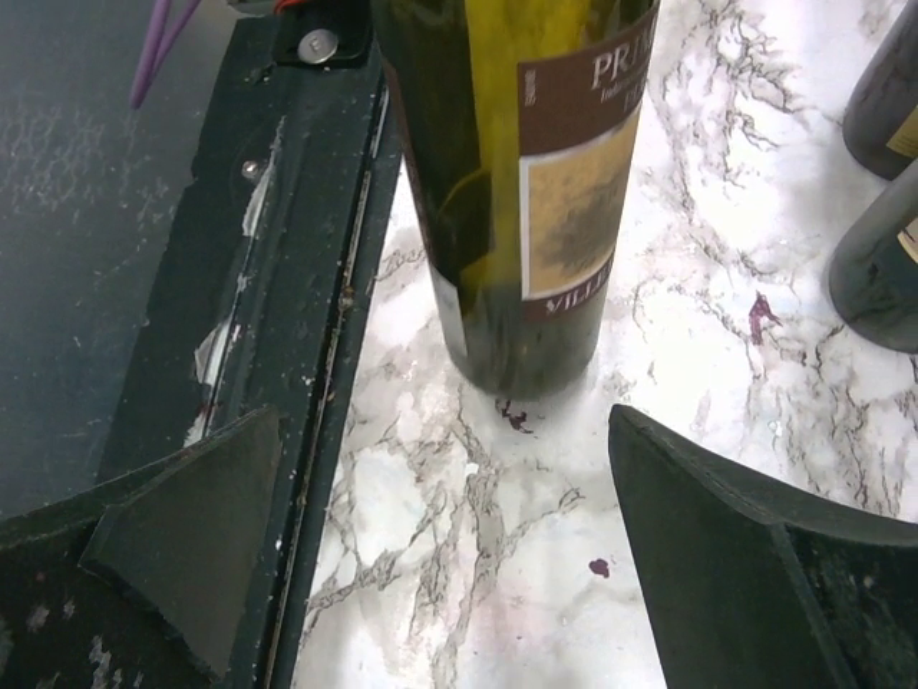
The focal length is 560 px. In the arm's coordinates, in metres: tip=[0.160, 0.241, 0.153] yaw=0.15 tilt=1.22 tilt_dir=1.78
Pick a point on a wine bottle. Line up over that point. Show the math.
Wine bottle: pixel (518, 94)
Spot straight below the gripper: (500, 482)
Offset right in the picture: about 0.027 m
Offset up in the picture: about 0.069 m
Picture right, in the arm's axes = (cos(yaw), sin(yaw)) = (cos(0.15), sin(0.15)) = (0.989, 0.149)
Picture up, in the arm's axes = (-sin(yaw), cos(yaw)) = (-0.149, 0.989)
Move = offset right * picture right + offset up * picture up = 0.027 * (0.989, 0.149) + 0.069 * (-0.149, 0.989) = (0.016, 0.072) m
New position = tip + move = (0.160, 0.241) + (0.016, 0.072) = (0.176, 0.313) m
Distance to move = sqrt(0.016^2 + 0.072^2) = 0.074 m
Lined up already (within 0.02 m)? 0.074 >= 0.02, so no
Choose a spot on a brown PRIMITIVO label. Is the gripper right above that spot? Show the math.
Brown PRIMITIVO label: pixel (578, 96)
Spot straight below the gripper: (500, 482)
Offset right in the picture: about 0.041 m
Offset up in the picture: about 0.070 m
Picture right, in the arm's axes = (cos(yaw), sin(yaw)) = (cos(0.15), sin(0.15)) = (0.989, 0.149)
Picture up, in the arm's axes = (-sin(yaw), cos(yaw)) = (-0.149, 0.989)
Move = offset right * picture right + offset up * picture up = 0.041 * (0.989, 0.149) + 0.070 * (-0.149, 0.989) = (0.030, 0.075) m
New position = tip + move = (0.160, 0.241) + (0.030, 0.075) = (0.190, 0.316) m
Distance to move = sqrt(0.030^2 + 0.075^2) = 0.081 m
Lined up (within 0.02 m)? 0.081 >= 0.02, so no
